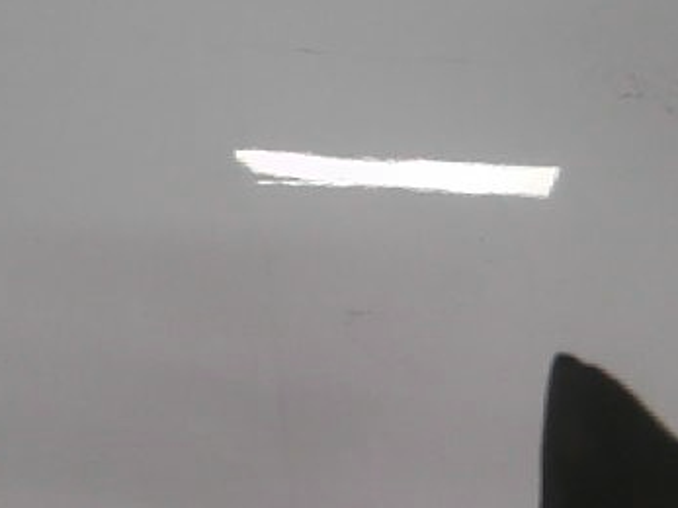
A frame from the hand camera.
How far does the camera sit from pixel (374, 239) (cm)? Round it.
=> 37cm
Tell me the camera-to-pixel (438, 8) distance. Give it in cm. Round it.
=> 37cm
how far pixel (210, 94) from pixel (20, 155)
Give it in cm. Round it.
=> 8cm
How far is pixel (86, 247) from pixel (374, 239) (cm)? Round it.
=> 11cm
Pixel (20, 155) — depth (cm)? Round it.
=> 37cm
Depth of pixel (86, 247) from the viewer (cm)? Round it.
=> 37cm
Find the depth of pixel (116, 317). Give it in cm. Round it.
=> 37cm
